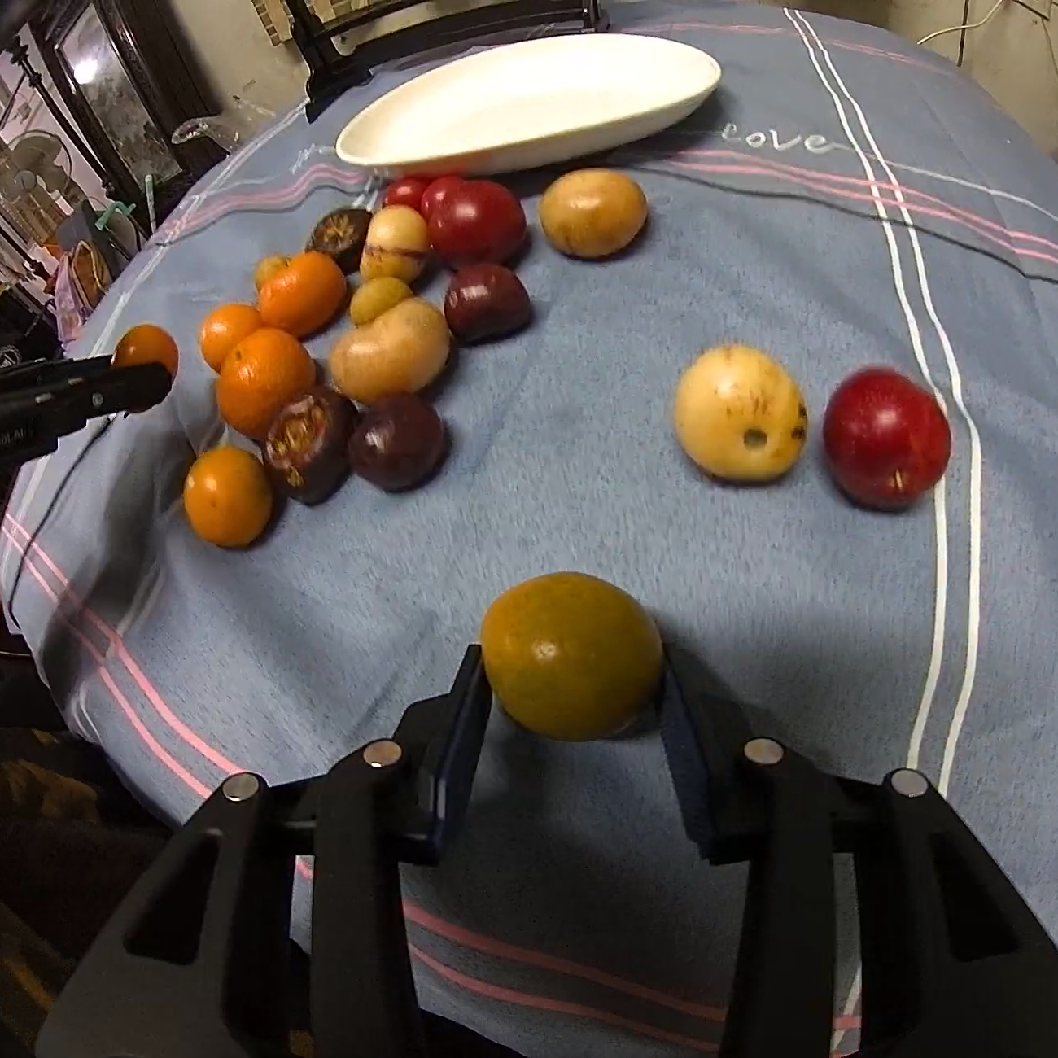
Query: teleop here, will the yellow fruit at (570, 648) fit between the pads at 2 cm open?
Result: no
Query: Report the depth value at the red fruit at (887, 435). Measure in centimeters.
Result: I'd estimate 11.0 cm.
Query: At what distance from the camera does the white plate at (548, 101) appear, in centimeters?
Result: Estimated at 24.9 cm.
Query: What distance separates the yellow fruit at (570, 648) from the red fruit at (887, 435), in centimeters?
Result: About 9.5 cm apart.
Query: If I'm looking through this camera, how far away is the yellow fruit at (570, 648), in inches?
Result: It's 3.7 in away.
